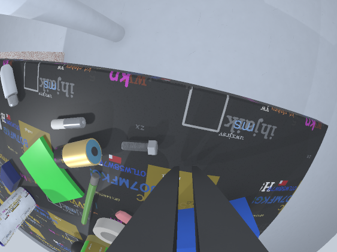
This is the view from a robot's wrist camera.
Operator: Give me the difference in range between the plug at [123, 216] and the point at [200, 91], the first being farther. (in cm) Roughly is fine. Leave out the unit.
Robot: 6
Operator: Looking at this photo, what's the depth of the tile at [49, 173], in cm? Roughly is fine. Leave out the unit.
Robot: 17
Operator: Along the viewing direction, how far away is the pen at [90, 196], in cm? Roughly is fine. Leave out the unit.
Robot: 17
Operator: How far off is the bolt at [141, 146] from whoever took this picture, in cm? Roughly is fine. Leave out the unit.
Robot: 14
